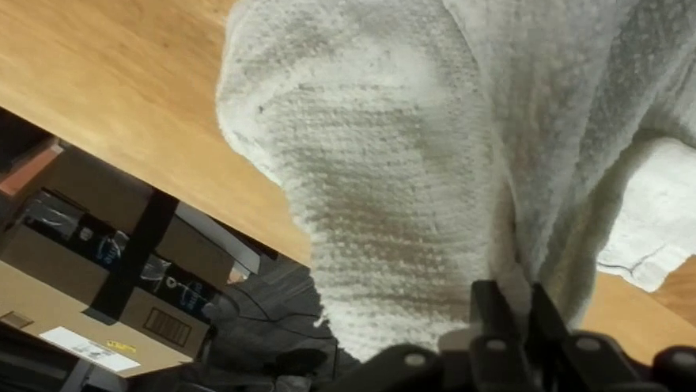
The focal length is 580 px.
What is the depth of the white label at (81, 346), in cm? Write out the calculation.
Actual span: about 14.8 cm
Edge pixels: (48, 331), (128, 368)
Span in the image = sqrt((128 - 48)^2 + (368 - 331)^2) = 88 px
Depth = focal length * actual span / span in the image = 580 * 14.8 / 88 = 97.5 cm
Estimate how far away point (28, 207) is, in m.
0.824
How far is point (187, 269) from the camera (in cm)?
99.7
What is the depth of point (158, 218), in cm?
97.0
